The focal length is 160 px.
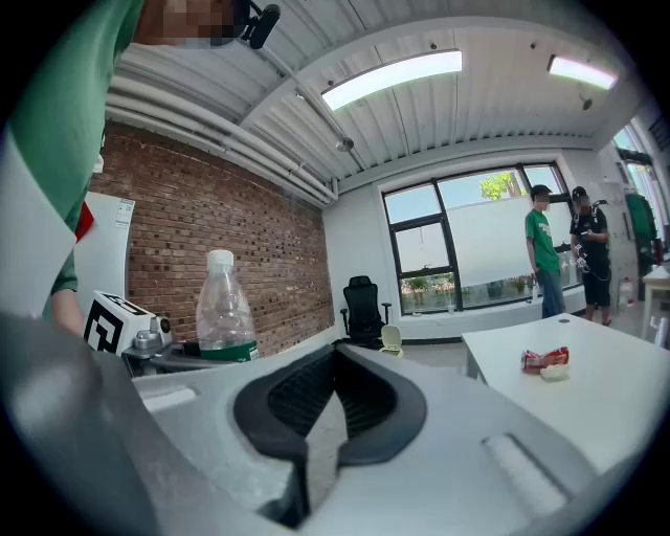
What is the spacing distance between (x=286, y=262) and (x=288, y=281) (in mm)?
245

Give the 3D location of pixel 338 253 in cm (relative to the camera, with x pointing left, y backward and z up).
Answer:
(-3.8, -275.4, 22.7)

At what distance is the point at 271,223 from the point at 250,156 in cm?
81.6

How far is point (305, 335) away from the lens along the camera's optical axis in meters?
2.045

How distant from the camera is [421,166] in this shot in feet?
6.811

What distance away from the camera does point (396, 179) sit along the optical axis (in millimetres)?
2281

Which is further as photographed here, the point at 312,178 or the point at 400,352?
the point at 312,178

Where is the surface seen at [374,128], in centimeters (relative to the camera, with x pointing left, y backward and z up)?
(-48.1, -160.1, 176.8)

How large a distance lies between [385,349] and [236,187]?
226.4cm

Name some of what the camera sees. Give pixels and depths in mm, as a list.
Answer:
- bottle (222, 309): 130 mm

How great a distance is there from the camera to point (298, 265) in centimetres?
218.0

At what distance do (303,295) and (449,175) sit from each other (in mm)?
3070

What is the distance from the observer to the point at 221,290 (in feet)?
0.457

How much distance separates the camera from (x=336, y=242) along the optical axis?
109.51 inches

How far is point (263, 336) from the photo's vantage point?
4.935 ft

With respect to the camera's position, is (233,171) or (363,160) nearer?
(233,171)

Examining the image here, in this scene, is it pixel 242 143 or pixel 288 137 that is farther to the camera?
pixel 288 137

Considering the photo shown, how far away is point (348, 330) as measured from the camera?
2020 mm
